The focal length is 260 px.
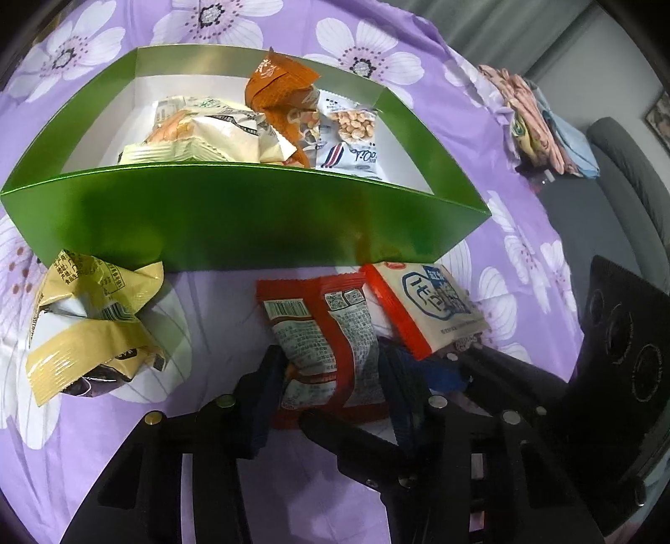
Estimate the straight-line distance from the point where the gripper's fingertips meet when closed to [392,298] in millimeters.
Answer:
49

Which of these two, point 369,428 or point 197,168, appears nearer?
point 197,168

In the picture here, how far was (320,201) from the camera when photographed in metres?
0.101

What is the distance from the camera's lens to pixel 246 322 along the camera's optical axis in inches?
4.85

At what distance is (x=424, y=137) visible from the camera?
19.1 cm

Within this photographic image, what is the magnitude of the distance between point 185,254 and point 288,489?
120 millimetres

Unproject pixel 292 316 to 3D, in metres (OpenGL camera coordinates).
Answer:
(-0.019, -0.015, -0.123)

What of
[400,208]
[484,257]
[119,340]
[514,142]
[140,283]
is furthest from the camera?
[514,142]

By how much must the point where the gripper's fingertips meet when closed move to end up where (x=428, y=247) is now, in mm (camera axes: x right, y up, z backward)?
(66, 61, -36)

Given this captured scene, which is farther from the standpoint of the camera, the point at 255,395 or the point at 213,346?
the point at 213,346

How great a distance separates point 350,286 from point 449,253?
0.424 feet

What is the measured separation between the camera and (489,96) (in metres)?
0.402

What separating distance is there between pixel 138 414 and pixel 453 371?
156 mm

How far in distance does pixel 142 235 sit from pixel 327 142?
0.532ft

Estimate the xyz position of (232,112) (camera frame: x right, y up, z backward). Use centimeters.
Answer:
(-4.4, 7.6, -8.8)

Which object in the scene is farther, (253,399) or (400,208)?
(400,208)

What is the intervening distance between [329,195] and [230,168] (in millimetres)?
42

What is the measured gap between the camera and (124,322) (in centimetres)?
6.9

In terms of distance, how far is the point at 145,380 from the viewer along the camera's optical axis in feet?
0.291

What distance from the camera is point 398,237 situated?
0.476 feet

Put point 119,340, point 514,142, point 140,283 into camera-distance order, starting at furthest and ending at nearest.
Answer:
point 514,142
point 140,283
point 119,340

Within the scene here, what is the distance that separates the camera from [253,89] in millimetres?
129

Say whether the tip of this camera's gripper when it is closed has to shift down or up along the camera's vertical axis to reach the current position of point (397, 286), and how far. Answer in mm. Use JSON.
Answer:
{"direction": "up", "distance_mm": 34}

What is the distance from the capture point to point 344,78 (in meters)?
0.205

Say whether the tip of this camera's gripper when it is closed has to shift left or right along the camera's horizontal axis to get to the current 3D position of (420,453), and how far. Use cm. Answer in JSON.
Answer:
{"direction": "right", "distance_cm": 2.8}

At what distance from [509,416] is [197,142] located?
15.6 centimetres

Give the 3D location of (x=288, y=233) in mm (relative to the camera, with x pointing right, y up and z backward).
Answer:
(-20, 24, -116)
